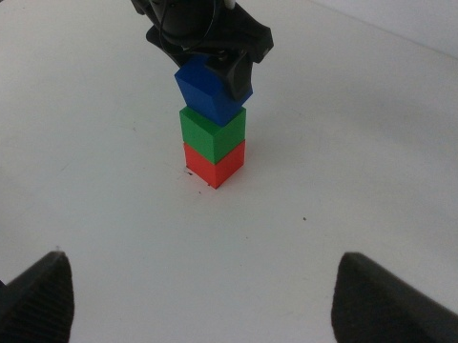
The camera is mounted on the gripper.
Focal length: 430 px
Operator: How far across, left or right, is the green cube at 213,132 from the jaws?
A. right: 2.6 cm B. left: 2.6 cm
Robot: A. right: 2.6 cm
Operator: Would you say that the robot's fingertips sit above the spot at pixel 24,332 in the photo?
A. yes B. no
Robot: A. yes
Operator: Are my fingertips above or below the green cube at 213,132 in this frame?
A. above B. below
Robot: B. below
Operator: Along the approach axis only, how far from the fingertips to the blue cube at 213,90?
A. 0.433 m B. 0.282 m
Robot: B. 0.282 m
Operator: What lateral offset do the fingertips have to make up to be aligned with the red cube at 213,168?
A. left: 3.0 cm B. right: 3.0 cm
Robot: B. right: 3.0 cm
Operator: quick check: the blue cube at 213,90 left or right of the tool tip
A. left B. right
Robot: B. right
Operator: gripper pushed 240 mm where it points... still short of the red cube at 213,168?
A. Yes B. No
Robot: A. Yes
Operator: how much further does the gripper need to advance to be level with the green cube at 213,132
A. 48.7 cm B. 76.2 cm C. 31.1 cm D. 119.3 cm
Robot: C. 31.1 cm
